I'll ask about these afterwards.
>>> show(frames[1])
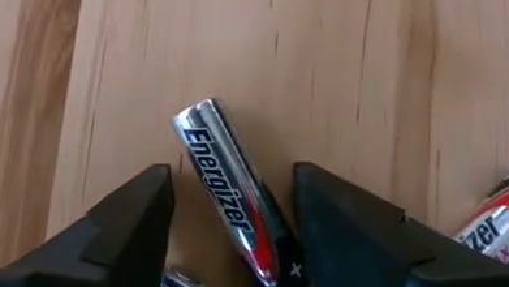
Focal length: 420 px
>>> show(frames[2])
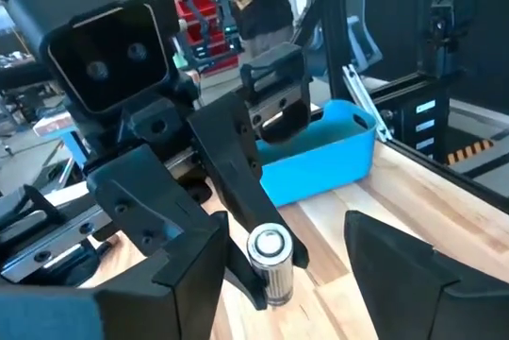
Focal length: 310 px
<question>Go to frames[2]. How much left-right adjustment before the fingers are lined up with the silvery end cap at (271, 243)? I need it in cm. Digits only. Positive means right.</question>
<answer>-0.7</answer>
